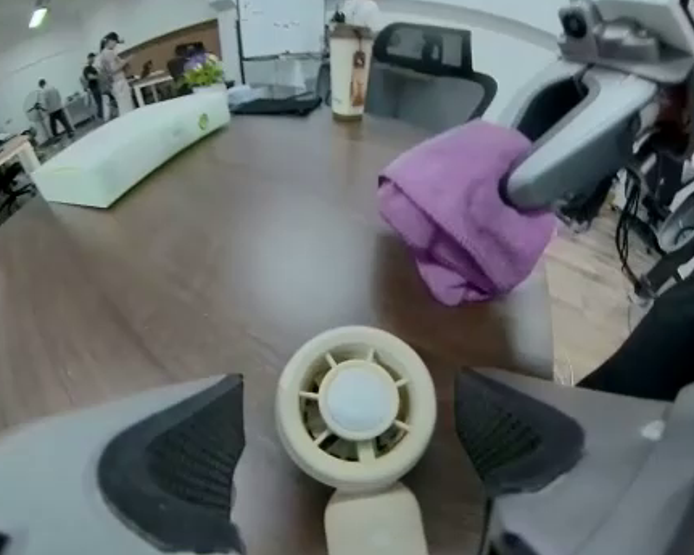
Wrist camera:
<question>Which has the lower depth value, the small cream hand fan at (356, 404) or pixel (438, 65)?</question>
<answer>the small cream hand fan at (356, 404)</answer>
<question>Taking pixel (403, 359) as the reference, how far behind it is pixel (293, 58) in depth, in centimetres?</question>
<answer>about 170.0 centimetres</answer>
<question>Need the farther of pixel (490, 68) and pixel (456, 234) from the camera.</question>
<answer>pixel (490, 68)</answer>
